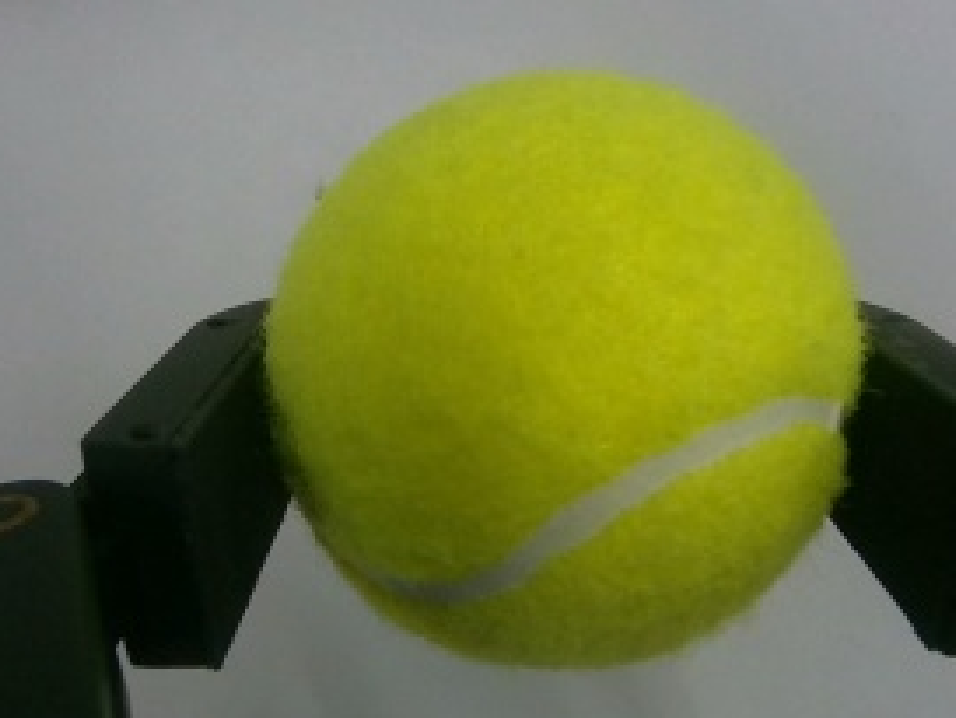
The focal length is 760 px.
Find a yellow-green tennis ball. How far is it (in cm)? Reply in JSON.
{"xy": [562, 320], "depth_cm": 6.8}
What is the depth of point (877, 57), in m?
0.204
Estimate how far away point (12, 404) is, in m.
0.162
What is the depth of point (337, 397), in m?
0.075
